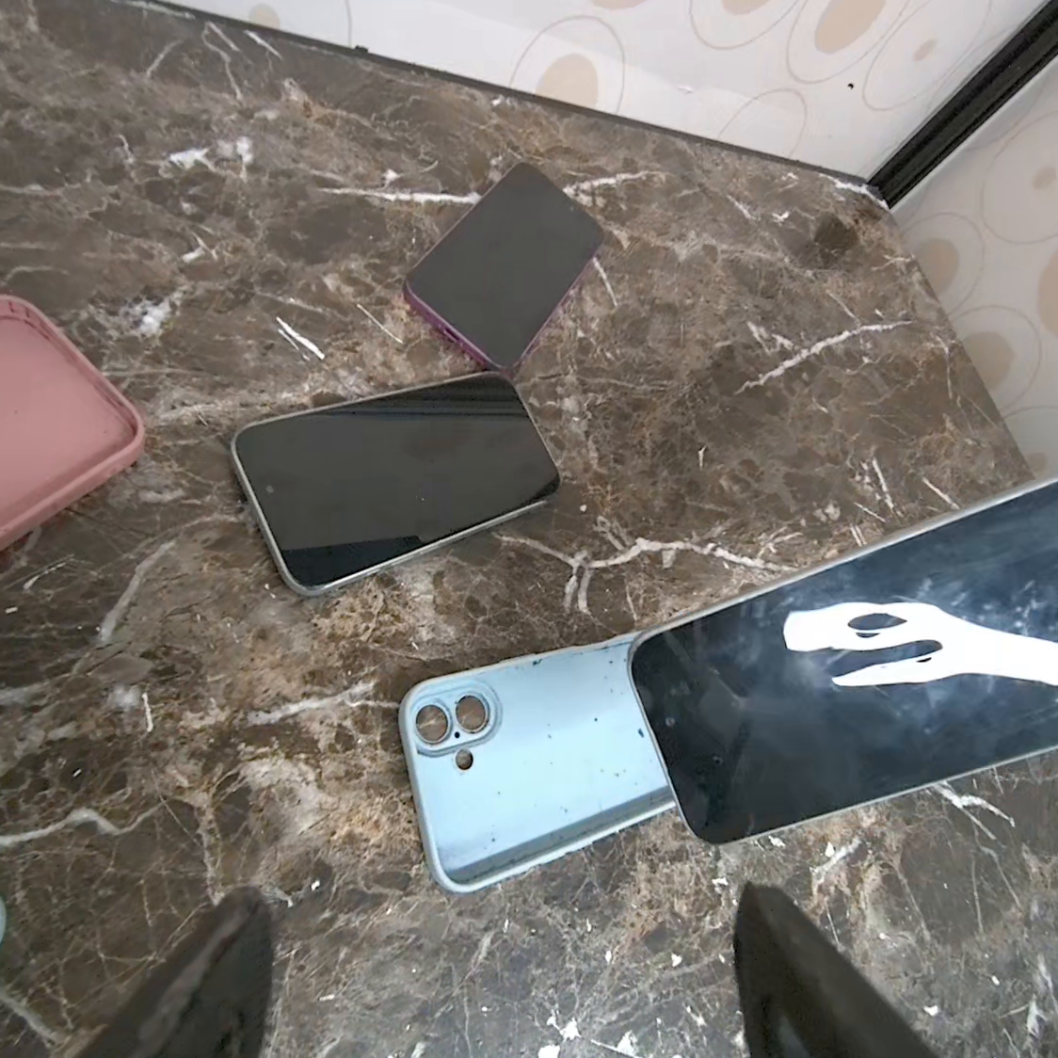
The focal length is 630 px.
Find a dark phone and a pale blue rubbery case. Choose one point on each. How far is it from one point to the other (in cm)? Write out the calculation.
Dark phone: pixel (490, 284), depth ~ 34.7 cm
Pale blue rubbery case: pixel (566, 778), depth ~ 27.2 cm
Difference across the image ~ 23.2 cm
Depth difference = 34.7 - 27.2 = 7.5 cm
Straight-line distance = sqrt(difference across the image**2 + depth difference**2) = sqrt(23.2**2 + 7.5**2) = 24.4 cm
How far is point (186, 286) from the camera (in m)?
0.278
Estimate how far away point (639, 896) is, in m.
0.270
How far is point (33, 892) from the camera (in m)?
0.188
